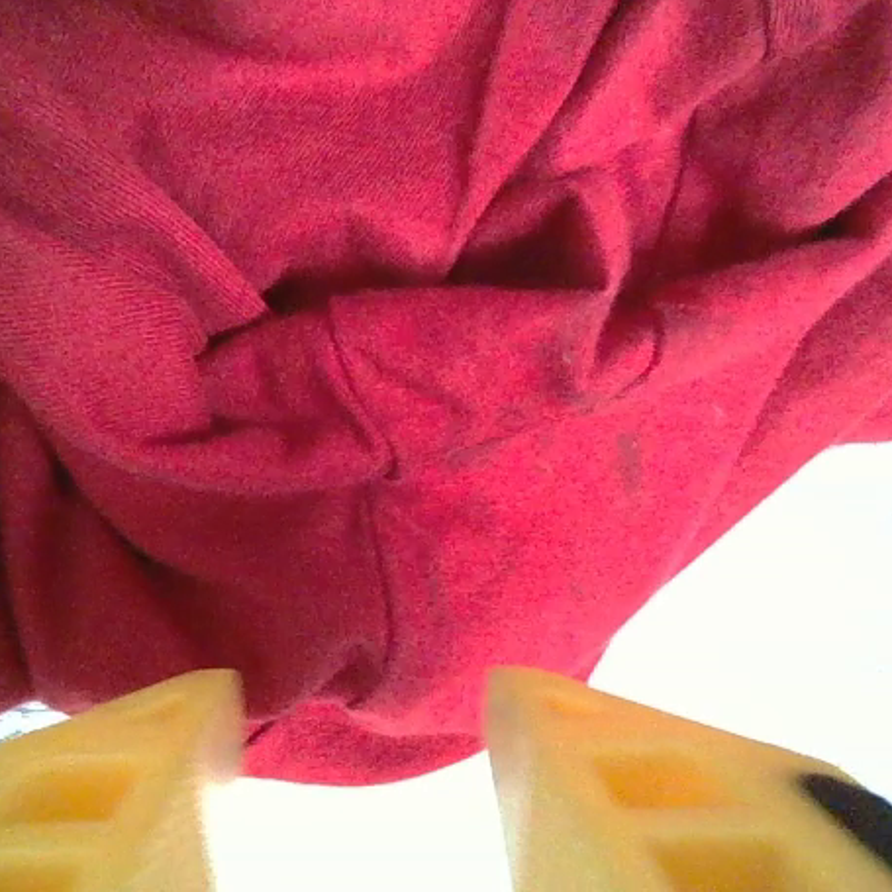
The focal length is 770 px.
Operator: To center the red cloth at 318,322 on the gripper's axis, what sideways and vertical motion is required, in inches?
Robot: left: 0.3, then up: 1.3
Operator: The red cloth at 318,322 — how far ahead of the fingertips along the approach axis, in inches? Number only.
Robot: 1.8
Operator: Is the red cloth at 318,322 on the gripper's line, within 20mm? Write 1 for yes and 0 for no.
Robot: 0
